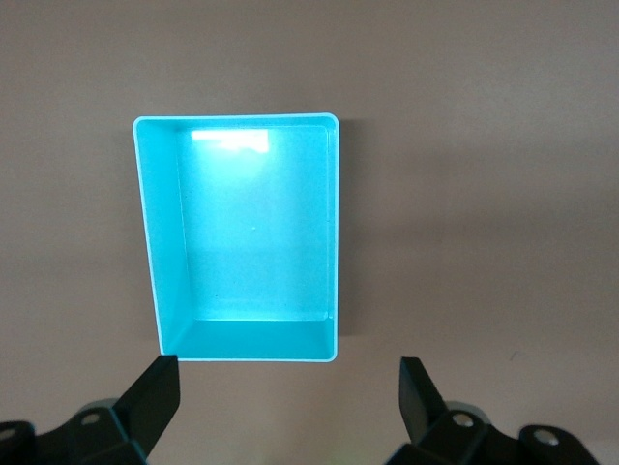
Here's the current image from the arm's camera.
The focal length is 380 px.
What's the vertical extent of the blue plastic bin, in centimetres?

The blue plastic bin rises 9 centimetres from the tabletop.

